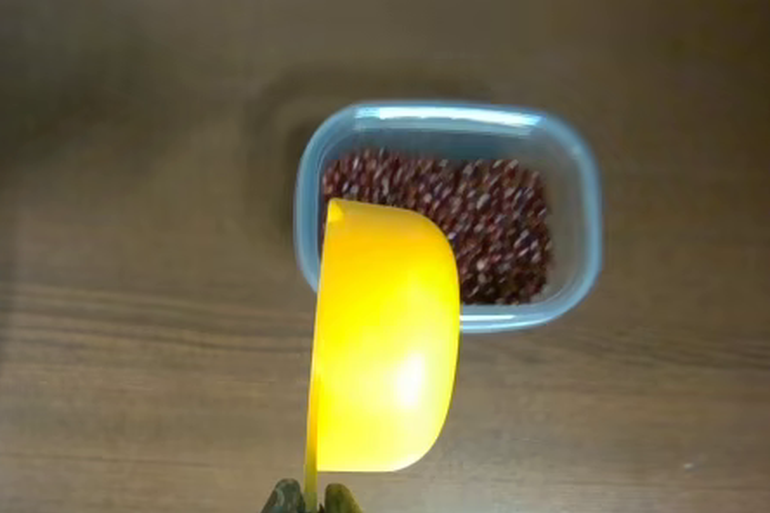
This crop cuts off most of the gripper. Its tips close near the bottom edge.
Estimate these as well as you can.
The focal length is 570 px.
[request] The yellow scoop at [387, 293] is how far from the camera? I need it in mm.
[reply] 101 mm
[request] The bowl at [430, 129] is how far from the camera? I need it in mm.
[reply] 311 mm
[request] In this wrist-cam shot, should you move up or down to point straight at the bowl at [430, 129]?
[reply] up
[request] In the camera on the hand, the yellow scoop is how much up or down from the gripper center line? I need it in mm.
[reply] 31 mm up
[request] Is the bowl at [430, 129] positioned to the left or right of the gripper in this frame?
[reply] right
